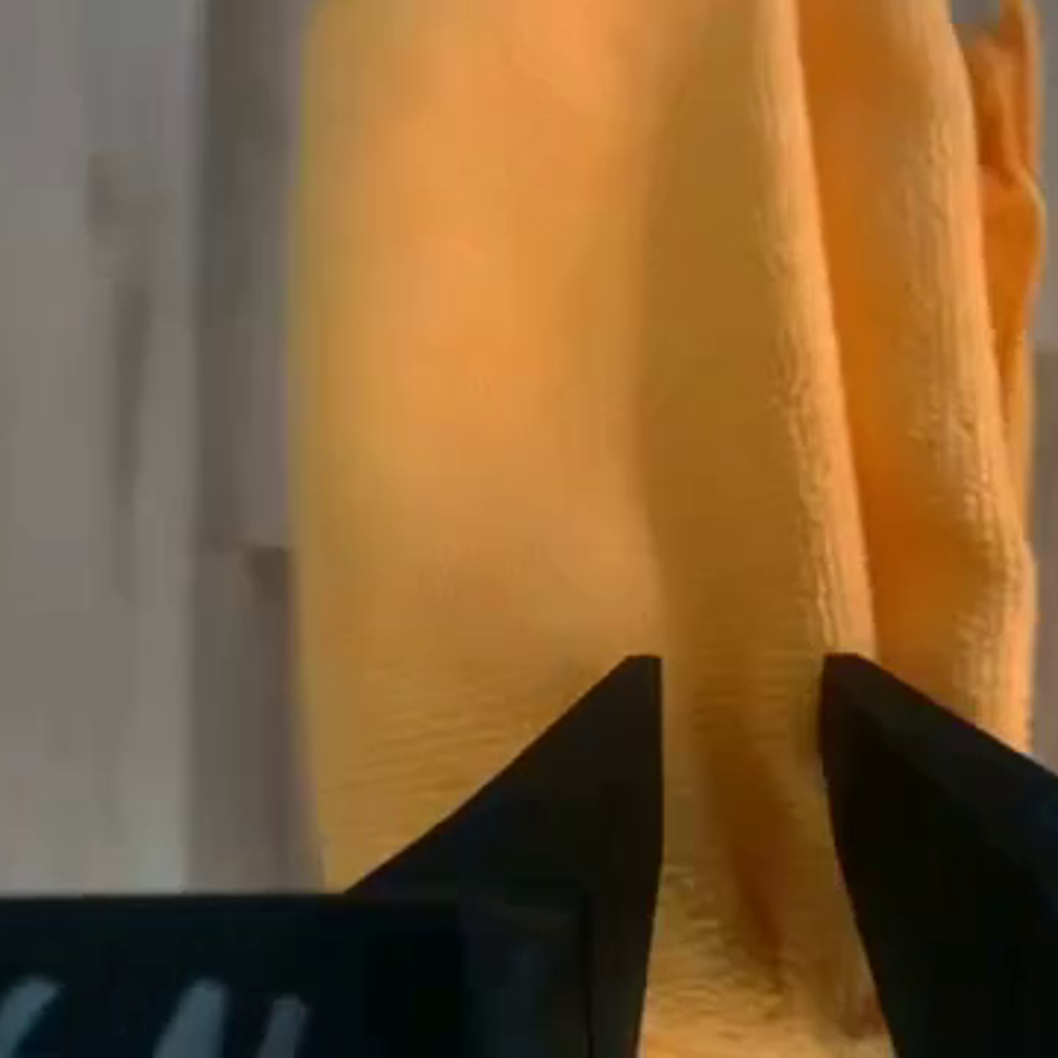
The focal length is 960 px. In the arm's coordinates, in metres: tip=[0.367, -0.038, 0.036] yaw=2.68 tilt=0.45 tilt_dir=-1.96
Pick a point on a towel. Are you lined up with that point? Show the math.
Towel: pixel (668, 221)
Where the gripper would land: (748, 691)
Gap right in the picture ≈ -0.011 m
Gap up in the picture ≈ 0.065 m
Picture right, in the arm's axes = (cos(yaw), sin(yaw)) = (cos(2.68), sin(2.68)) = (-0.895, 0.445)
Picture up, in the arm's axes = (-sin(yaw), cos(yaw)) = (-0.445, -0.895)
Move = gap right × picture right + gap up × picture up = -0.011 × (-0.895, 0.445) + 0.065 × (-0.445, -0.895) = (-0.019, -0.063) m
Target = tip + move = (0.367, -0.038) + (-0.019, -0.063) = (0.348, -0.101) m
Length of the move = √((-0.019)² + (-0.063)²) = 0.066 m
Lined up (within 0.02 m)? 0.066 ≥ 0.02, so no
